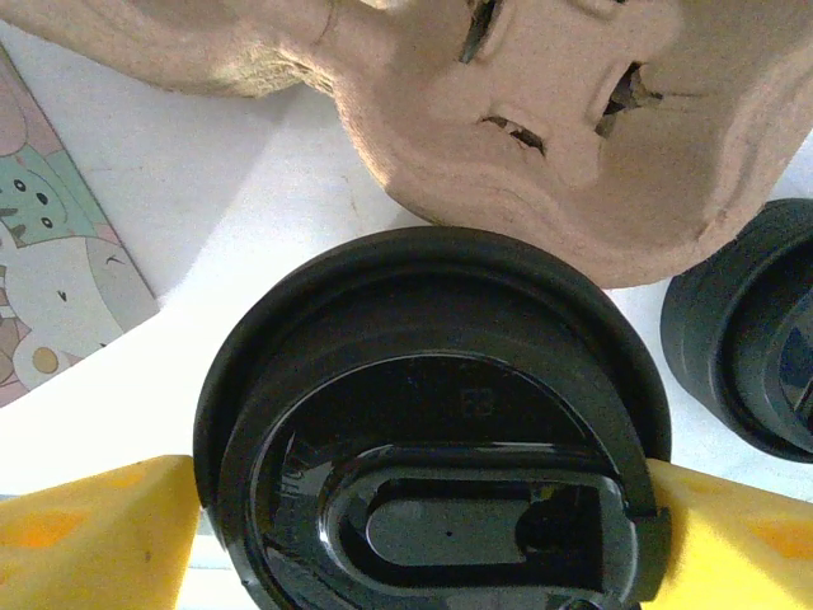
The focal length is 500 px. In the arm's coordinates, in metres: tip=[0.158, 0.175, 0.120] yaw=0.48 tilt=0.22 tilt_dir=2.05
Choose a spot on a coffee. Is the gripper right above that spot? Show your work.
Coffee: pixel (432, 420)
Spot straight below the gripper: (411, 483)
Offset right in the image ≈ 0.003 m
Offset up in the image ≈ 0.020 m
Image right, in the arm's axes = (cos(yaw), sin(yaw)) = (cos(0.48), sin(0.48)) = (0.887, 0.462)
Image up, in the arm's axes = (-sin(yaw), cos(yaw)) = (-0.462, 0.887)
Move = offset right × image right + offset up × image up = 0.003 × (0.887, 0.462) + 0.020 × (-0.462, 0.887) = (-0.007, 0.019) m
Target = tip + move = (0.158, 0.175) + (-0.007, 0.019) = (0.151, 0.194) m
Length of the move = √((-0.007)² + 0.019²) = 0.02025 m
Lined up (within 0.02 m)? 0.02025 ≥ 0.02, so no
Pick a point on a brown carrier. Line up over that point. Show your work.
Brown carrier: pixel (534, 127)
Spot straight below the gripper: (411, 483)
Offset right in the image ≈ 0.034 m
Offset up in the image ≈ 0.069 m
Image right, in the arm's axes = (cos(yaw), sin(yaw)) = (cos(0.48), sin(0.48)) = (0.887, 0.462)
Image up, in the arm's axes = (-sin(yaw), cos(yaw)) = (-0.462, 0.887)
Move = offset right × image right + offset up × image up = 0.034 × (0.887, 0.462) + 0.069 × (-0.462, 0.887) = (-0.002, 0.077) m
Target = tip + move = (0.158, 0.175) + (-0.002, 0.077) = (0.156, 0.252) m
Length of the move = √((-0.002)² + 0.077²) = 0.077 m
Lined up before the move (within 0.02 m)? 0.077 ≥ 0.02, so no
